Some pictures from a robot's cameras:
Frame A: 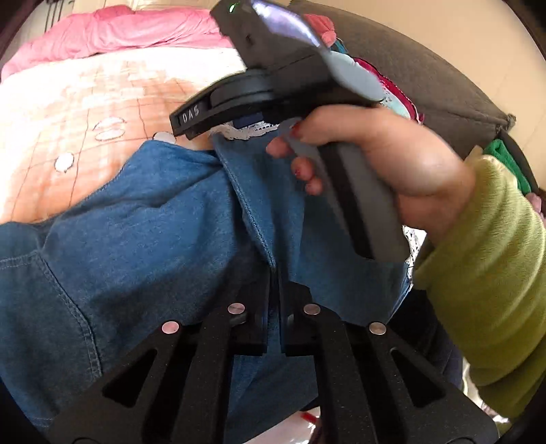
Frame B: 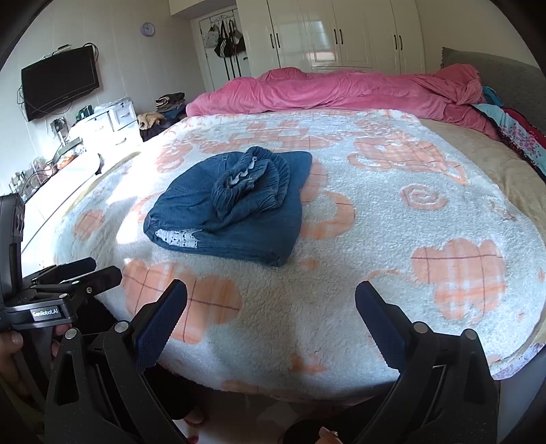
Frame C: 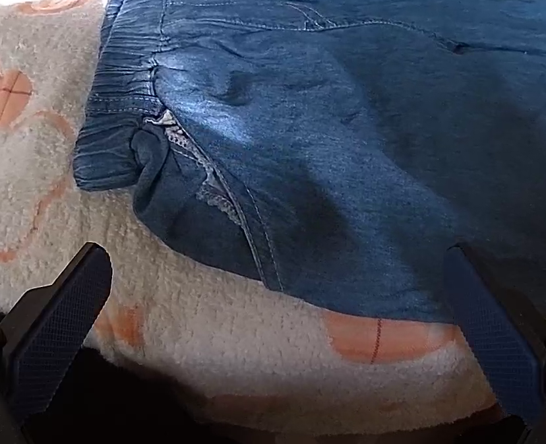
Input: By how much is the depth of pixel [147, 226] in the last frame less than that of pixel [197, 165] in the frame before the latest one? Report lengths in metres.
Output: 0.136 m
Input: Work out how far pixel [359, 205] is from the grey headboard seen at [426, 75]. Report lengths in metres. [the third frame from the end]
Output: 1.446 m
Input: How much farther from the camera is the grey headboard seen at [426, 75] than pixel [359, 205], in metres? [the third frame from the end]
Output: 0.697 m
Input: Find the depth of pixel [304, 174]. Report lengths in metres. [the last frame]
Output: 0.174 m
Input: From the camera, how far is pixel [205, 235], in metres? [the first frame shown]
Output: 0.126 m
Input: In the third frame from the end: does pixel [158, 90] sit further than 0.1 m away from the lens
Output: yep
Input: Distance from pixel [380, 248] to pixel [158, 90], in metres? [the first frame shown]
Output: 0.346 m
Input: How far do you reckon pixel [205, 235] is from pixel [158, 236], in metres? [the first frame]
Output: 0.029 m
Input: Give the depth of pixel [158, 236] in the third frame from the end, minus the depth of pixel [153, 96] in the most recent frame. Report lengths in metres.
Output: -0.070 m
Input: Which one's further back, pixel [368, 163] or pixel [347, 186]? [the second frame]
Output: pixel [368, 163]
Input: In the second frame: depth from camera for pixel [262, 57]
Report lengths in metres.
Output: 2.029 m
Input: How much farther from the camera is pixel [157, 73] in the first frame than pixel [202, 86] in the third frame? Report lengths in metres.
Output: 0.096 m
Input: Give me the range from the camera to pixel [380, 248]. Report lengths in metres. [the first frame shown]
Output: 0.112 m
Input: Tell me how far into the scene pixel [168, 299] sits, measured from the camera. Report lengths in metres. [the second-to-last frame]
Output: 0.087 m
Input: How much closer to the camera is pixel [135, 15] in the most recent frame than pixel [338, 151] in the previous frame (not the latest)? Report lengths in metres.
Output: 0.162 m
